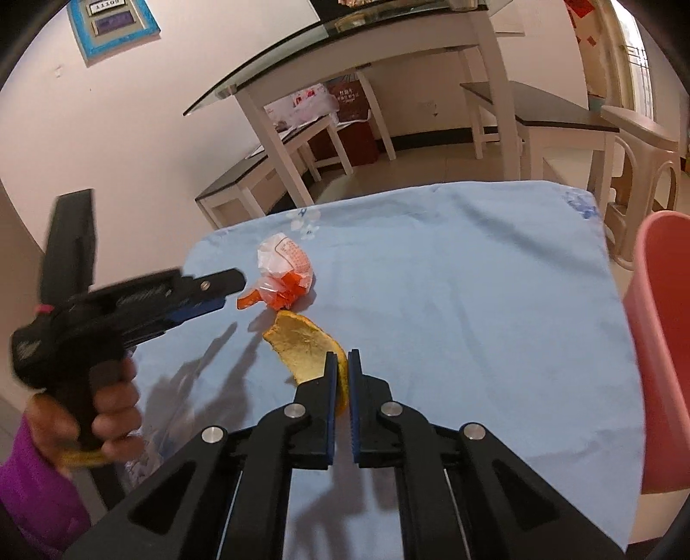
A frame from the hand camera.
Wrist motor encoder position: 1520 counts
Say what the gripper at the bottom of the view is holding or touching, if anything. A piece of yellow-orange peel
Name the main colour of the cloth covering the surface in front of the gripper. The cloth is light blue.
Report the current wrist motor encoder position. 1520 counts
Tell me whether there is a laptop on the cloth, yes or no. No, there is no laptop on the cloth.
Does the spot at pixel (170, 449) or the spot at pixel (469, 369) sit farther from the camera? the spot at pixel (170, 449)
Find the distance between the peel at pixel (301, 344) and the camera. about 145 mm
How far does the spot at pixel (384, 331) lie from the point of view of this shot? about 171 mm
